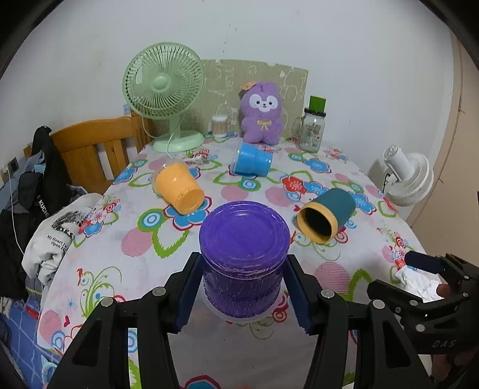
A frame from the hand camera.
Operator: Jaw opening for the orange cup at (180, 188)?
A) 0.063 metres
B) 0.122 metres
C) 0.236 metres
D) 0.032 metres
Robot: A
Operator: I need the width of the purple cup at (244, 257).
A) 0.047 metres
B) 0.083 metres
Robot: A
Operator: Camera-wise, the purple cup at (244, 257) or the green fan, which is closer?
A) the green fan
B) the purple cup
Robot: B
Operator: Which sits further from the lens, the blue cup at (251, 160) or the orange cup at (180, 188)?
A) the orange cup
B) the blue cup
Robot: B
